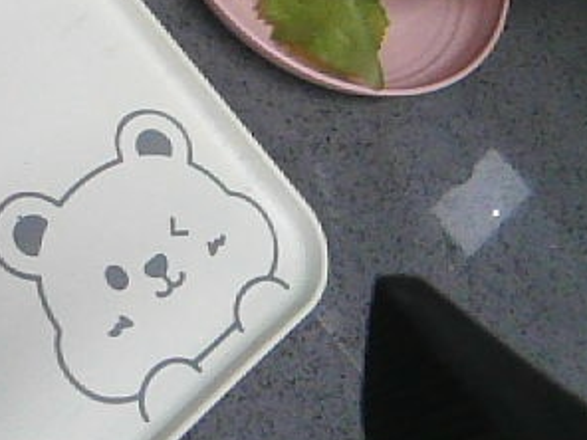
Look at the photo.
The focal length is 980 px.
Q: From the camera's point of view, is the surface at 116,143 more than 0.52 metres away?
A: no
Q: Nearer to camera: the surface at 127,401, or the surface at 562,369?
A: the surface at 127,401
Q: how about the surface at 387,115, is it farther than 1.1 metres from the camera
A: no
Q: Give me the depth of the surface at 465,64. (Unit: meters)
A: 0.51 metres
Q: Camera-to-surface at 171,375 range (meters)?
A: 0.39 metres
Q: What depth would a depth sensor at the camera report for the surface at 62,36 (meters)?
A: 0.41 metres
